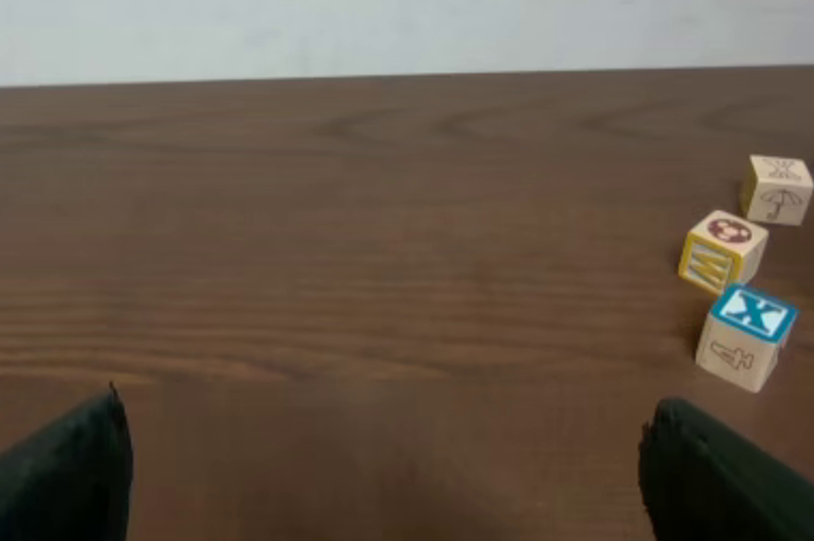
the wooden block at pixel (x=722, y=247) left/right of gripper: right
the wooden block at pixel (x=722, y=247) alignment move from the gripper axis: 16.6 cm right; 10.7 cm down
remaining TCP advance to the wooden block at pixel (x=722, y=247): 22.6 cm
